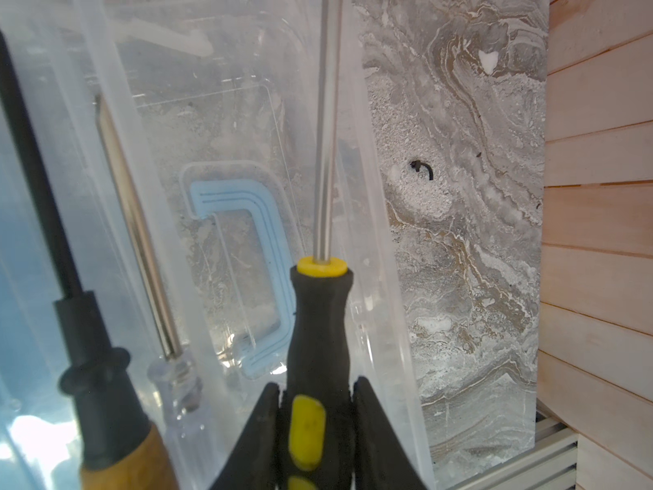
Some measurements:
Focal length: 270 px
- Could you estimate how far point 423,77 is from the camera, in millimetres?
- About 222 millimetres.
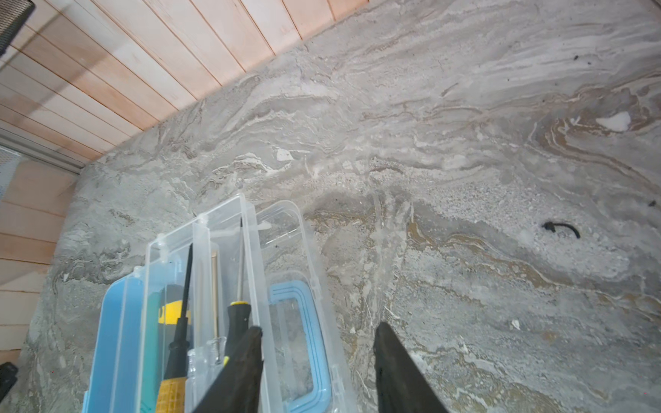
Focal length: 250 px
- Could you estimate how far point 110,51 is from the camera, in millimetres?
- About 457 millimetres.
